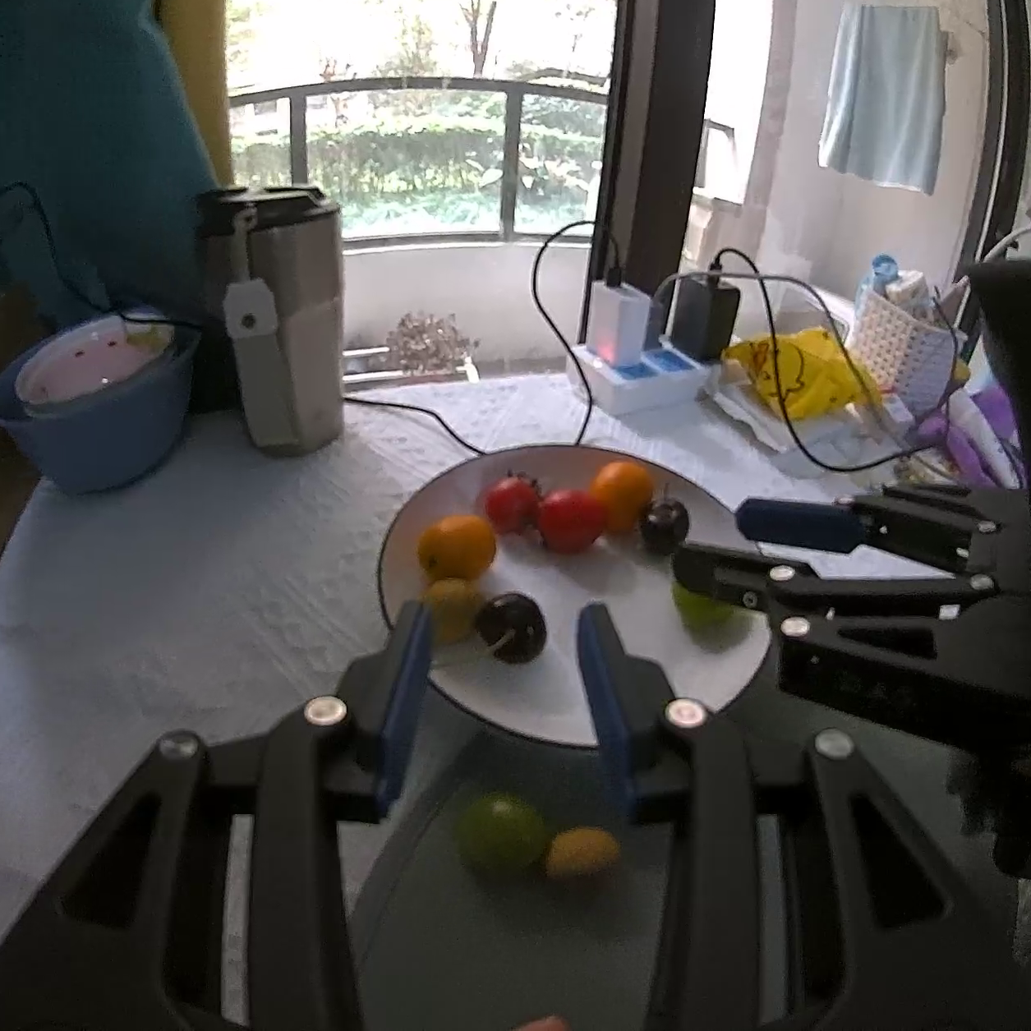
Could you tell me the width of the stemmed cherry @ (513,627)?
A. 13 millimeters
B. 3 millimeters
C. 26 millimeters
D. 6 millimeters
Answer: C. 26 millimeters
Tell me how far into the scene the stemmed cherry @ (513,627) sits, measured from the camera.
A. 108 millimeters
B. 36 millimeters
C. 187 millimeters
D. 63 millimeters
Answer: C. 187 millimeters
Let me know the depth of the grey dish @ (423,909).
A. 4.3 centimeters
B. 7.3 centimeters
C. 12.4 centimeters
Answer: C. 12.4 centimeters
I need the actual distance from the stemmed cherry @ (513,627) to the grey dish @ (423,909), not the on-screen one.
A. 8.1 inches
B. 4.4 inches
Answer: B. 4.4 inches
